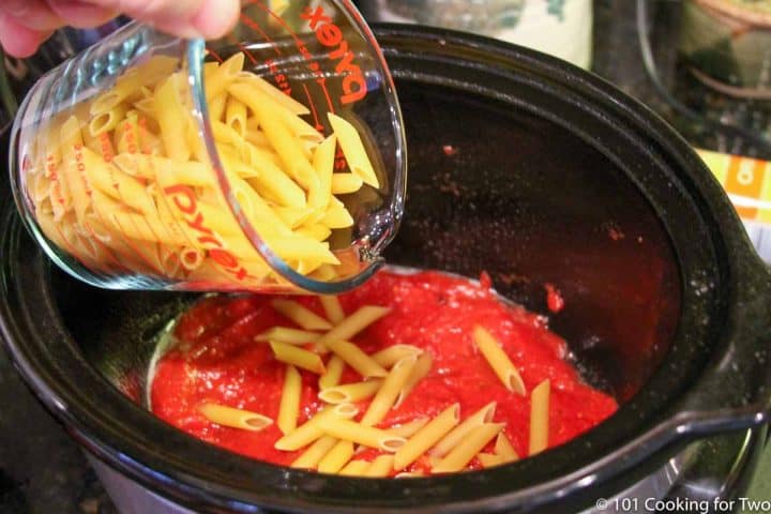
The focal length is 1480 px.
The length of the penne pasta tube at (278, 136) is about 46 mm.
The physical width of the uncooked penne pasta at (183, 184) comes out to 111 mm.
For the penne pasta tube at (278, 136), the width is 8 mm.
